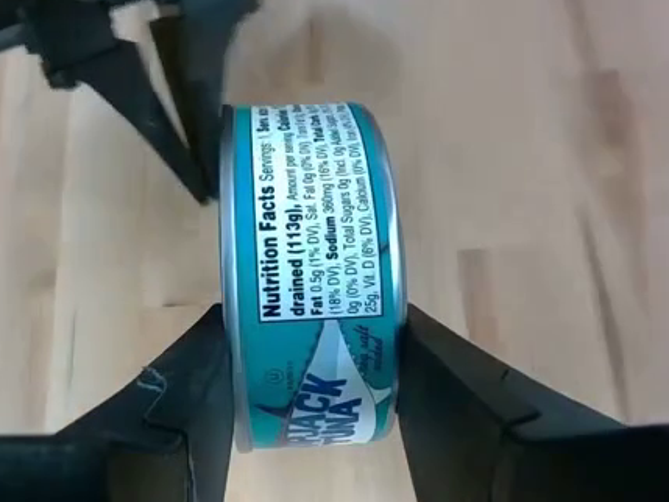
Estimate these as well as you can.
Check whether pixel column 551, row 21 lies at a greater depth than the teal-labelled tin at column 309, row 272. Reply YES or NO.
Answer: YES
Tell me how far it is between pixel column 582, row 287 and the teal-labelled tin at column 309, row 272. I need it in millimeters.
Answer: 134 mm
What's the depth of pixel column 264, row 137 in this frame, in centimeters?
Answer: 10.0 cm
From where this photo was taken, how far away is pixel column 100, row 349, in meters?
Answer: 0.211 m
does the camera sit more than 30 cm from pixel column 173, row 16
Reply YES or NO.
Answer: NO
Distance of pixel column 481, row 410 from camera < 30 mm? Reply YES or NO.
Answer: NO
